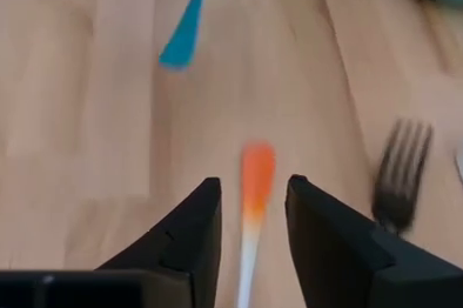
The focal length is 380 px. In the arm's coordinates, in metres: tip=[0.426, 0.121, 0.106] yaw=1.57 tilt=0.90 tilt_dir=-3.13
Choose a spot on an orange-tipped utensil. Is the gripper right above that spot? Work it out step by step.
Orange-tipped utensil: at (256, 175)
Going straight down, the gripper lands at: (241, 267)
Gap right in the picture ≈ 0.010 m
Gap up in the picture ≈ 0.053 m
Picture right, in the arm's axes = (cos(yaw), sin(yaw)) = (cos(1.57), sin(1.57)) = (0.001, 1.000)
Picture up, in the arm's axes = (-sin(yaw), cos(yaw)) = (-1.000, 0.001)
Move = gap right × picture right + gap up × picture up = 0.010 × (0.001, 1.000) + 0.053 × (-1.000, 0.001) = (-0.053, 0.010) m
New position = tip + move = (0.426, 0.121) + (-0.053, 0.010) = (0.373, 0.131) m
Length of the move = √((-0.053)² + 0.010²) = 0.054 m
Lined up (within 0.02 m)? 0.054 ≥ 0.02, so no
